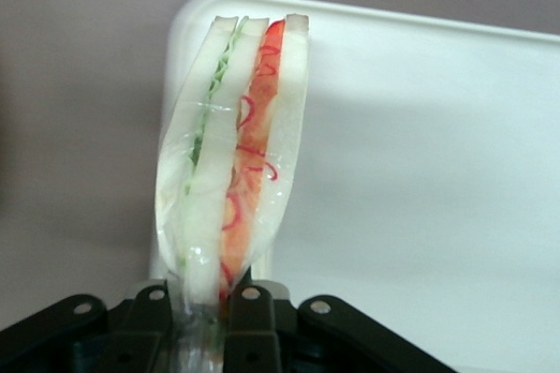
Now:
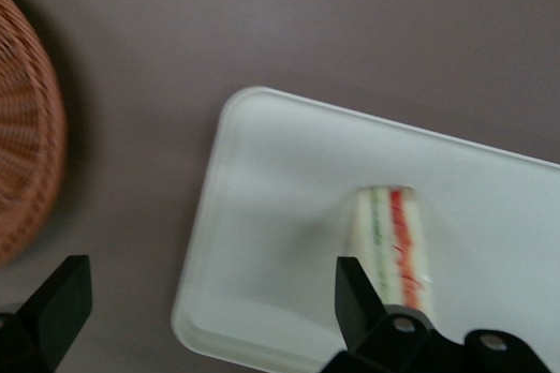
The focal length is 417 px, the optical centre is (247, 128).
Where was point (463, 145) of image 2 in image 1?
[520, 42]
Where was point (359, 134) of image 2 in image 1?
[375, 46]
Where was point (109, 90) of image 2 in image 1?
[7, 30]
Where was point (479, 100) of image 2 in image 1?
out of view
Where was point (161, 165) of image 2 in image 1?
[101, 129]
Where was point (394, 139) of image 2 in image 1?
[423, 47]
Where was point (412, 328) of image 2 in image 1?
on the gripper
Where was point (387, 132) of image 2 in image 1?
[413, 38]
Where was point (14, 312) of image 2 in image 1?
on the gripper
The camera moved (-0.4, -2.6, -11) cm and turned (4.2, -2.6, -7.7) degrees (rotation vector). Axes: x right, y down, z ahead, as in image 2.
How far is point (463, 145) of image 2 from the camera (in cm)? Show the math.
Match in image 1: (520, 42)
Lens distortion: small
With the camera's turn undone = (520, 42) rotated by (-4.2, 2.6, 7.7) degrees = (552, 110)
Disparity in x = 552 − 463 = 89 px
Pixels from centre = 552 − 247 = 305 px
Depth = (focal length × move right − pixels from centre × move ahead) / disparity = (417 × (-0.4) − 305 × (-11)) / 89 = (-166.8 − (-3355)) / 89 = 3188.2 / 89 = 35.8 cm
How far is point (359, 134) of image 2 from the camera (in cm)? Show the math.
Match in image 1: (375, 46)
Lens distortion: small
With the camera's turn undone = (375, 46) rotated by (-4.2, 2.6, 7.7) degrees = (402, 95)
Disparity in x = 402 − 359 = 43 px
Pixels from centre = 402 − 247 = 155 px
Depth = (focal length × move right − pixels from centre × move ahead) / disparity = (417 × (-0.4) − 155 × (-11)) / 43 = (-166.8 − (-1705)) / 43 = 1538.2 / 43 = 35.8 cm
